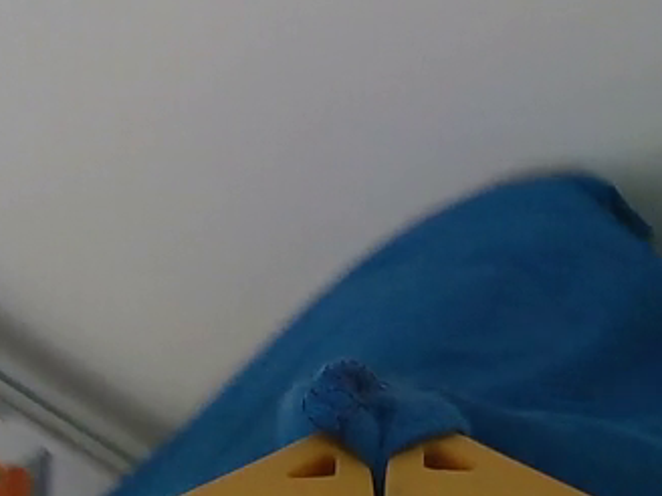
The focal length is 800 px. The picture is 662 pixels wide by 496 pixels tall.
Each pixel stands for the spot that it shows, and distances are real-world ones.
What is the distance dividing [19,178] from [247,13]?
12.73 inches

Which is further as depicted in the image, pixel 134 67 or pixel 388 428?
pixel 134 67

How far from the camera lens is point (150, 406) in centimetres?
99.4

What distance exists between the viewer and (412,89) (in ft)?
1.78

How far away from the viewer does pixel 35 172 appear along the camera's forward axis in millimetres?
728

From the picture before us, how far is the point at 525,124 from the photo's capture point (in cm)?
53.6

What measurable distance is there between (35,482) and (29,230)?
31.1 centimetres

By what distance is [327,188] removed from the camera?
636 millimetres

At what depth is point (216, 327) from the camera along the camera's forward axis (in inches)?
32.55

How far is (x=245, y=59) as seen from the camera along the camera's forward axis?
565 mm

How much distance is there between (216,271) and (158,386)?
0.26 m

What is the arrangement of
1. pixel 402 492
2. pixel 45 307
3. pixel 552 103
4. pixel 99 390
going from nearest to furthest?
pixel 402 492, pixel 552 103, pixel 45 307, pixel 99 390

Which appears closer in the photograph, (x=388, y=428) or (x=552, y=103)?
(x=388, y=428)

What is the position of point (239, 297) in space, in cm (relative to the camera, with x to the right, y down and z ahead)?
(-8.7, 4.6, 77.8)

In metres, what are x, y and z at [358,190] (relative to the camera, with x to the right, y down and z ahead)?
(0.022, -0.046, 0.628)

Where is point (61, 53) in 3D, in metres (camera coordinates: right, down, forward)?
(-0.208, -0.151, 0.613)

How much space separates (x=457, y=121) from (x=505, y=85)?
4.7 cm

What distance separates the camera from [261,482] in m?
0.08

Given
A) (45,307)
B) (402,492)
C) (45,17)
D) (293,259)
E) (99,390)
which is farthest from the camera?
(99,390)

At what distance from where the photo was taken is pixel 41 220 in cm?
78.0

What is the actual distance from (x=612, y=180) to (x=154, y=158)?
0.37m

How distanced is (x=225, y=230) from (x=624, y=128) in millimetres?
354

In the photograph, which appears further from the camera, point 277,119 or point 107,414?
point 107,414
